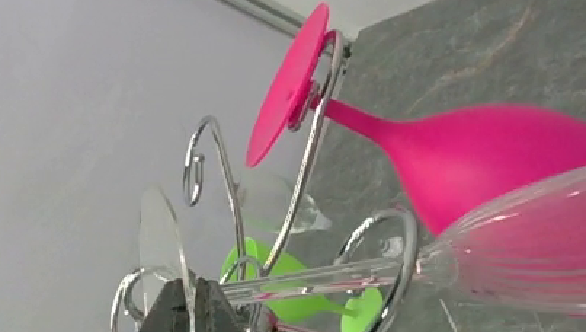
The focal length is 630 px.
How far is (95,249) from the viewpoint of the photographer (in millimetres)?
879

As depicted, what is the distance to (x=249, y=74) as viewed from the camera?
3.297 ft

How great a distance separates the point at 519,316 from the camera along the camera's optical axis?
551mm

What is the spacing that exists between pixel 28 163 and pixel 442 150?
0.711 m

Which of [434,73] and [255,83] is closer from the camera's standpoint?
[434,73]

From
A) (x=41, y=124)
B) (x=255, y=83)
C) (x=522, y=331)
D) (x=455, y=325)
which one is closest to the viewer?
(x=522, y=331)

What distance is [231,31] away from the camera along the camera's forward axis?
993 mm

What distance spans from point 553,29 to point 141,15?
0.550m

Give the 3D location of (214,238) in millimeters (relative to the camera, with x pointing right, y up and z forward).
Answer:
(-122, -111, 959)

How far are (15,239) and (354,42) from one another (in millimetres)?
607

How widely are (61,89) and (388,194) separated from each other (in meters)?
0.472

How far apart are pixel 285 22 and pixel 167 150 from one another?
10.89 inches

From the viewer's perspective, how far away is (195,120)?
0.960 m

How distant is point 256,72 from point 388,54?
215 mm

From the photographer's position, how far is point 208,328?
0.348ft

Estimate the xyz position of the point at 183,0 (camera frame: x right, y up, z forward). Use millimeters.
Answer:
(-167, 248, 958)

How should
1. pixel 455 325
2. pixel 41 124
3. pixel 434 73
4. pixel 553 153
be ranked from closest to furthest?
pixel 553 153, pixel 455 325, pixel 434 73, pixel 41 124

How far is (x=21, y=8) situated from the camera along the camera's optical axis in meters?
0.843

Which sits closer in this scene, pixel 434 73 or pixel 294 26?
pixel 434 73

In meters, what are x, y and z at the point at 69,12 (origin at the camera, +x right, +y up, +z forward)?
(-0.318, 0.218, 0.875)

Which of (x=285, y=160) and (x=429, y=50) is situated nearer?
(x=429, y=50)

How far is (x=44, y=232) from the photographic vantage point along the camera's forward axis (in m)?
0.845

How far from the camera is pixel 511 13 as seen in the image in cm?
72.0
